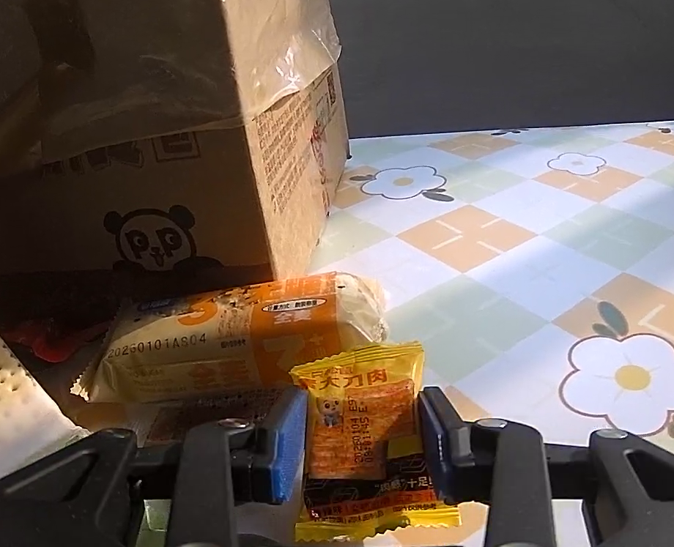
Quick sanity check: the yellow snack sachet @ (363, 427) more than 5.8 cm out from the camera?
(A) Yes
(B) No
A
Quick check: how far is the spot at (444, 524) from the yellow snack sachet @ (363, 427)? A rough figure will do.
3 cm
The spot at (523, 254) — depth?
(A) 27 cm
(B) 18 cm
A
